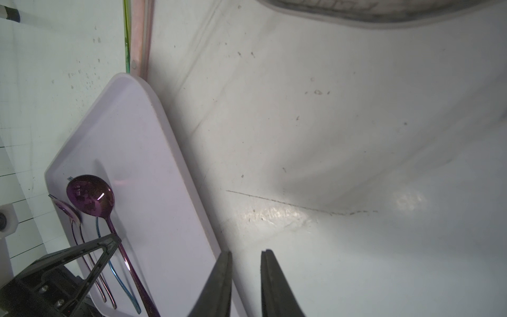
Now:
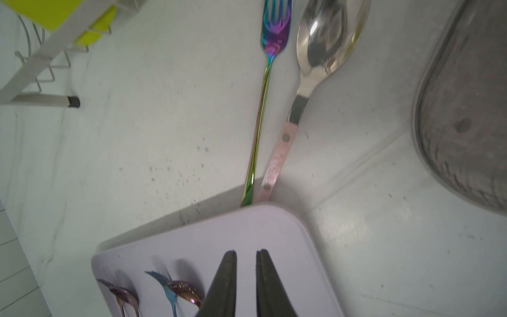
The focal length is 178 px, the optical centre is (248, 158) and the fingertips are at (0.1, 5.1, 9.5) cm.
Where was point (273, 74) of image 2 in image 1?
out of view
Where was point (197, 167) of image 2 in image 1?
[96, 64]
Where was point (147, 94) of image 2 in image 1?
out of view
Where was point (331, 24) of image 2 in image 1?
out of view
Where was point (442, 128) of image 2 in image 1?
out of view
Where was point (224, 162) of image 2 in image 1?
[112, 52]
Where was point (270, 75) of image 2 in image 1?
out of view
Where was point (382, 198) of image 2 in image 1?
[233, 60]
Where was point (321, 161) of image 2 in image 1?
[179, 26]
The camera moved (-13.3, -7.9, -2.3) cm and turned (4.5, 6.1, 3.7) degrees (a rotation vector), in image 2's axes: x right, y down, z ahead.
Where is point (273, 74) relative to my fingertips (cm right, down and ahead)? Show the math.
In image 1: out of view, so can't triangulate
Depth by eye ≈ 15.8 cm
Right of the camera ≈ 2.2 cm
Down from the camera ≈ -7.0 cm
From the fingertips = (right, down, depth) - fingertips = (2.2, -7.0, 15.8) - (0.1, 5.1, 9.5) = (2.1, -12.1, 6.3) cm
If I closed now, would that point be between the fingertips? no
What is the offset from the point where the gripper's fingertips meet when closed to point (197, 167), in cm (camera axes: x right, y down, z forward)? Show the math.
In image 1: (96, 64)
Lens distortion: small
With the camera's turn undone = (96, 64) rotated by (-4.5, -6.1, -3.7) degrees = (61, 84)
Parallax in x = 61 - 197 = -136 px
Pixels from centre = 61 - 248 = -187 px
Depth = (focal length * move right - pixels from centre * move ahead) / parallax = (178 * (-13.3) - (-187) * (-2.3)) / (-136) = (-2367.4 - 430.1) / (-136) = -2797.5 / (-136) = 20.6 cm
Right of the camera = (x - centre x) * depth / focal length = (197 - 248) * 20.6 / 178 = -5.9 cm
Down from the camera = (y - centre y) * depth / focal length = (167 - 158) * 20.6 / 178 = 1.0 cm
From the fingertips = (right, down, depth) - fingertips = (-5.9, 1.0, 20.6) - (0.1, 5.1, 9.5) = (-6.0, -4.1, 11.1) cm
If I closed now, would that point be between the fingertips? no
